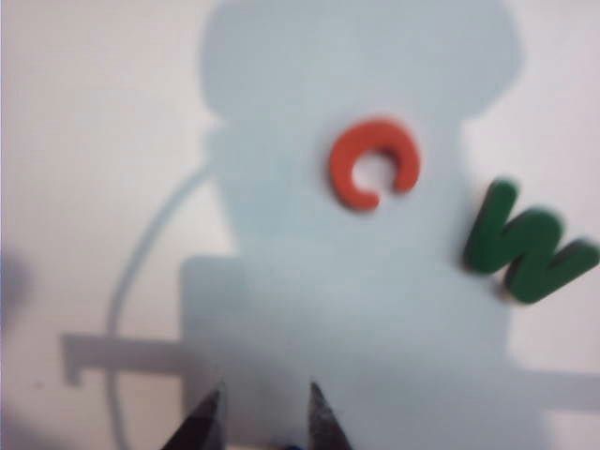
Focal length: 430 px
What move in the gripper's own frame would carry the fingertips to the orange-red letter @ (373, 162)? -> right 2.6 cm, then up 3.6 cm, then forward 4.4 cm
